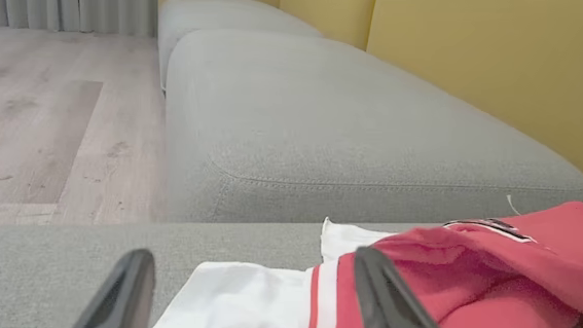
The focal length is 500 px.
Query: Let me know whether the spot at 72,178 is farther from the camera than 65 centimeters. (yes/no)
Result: Yes.
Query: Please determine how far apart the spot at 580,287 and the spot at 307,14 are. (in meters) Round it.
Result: 2.06 meters.
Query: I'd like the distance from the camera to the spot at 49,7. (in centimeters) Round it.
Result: 320 centimeters.
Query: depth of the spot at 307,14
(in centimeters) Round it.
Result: 218 centimeters.
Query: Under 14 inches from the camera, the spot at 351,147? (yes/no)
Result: No.
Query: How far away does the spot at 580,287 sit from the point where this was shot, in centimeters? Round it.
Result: 24 centimeters.
